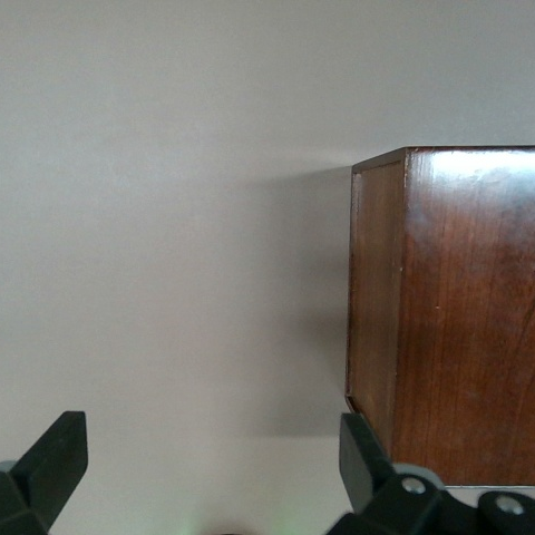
(1) How far must I translate sideways so my jaws align with the block at x=470, y=300, in m? Reply in plain English.
Solution: The side-to-side move that centers the gripper on the block at x=470, y=300 is 0.232m to the right.
(2) Along the gripper's pointing direction, would the block at x=470, y=300 lie beyond a 0.1m advance? Reply YES or NO.
Solution: YES
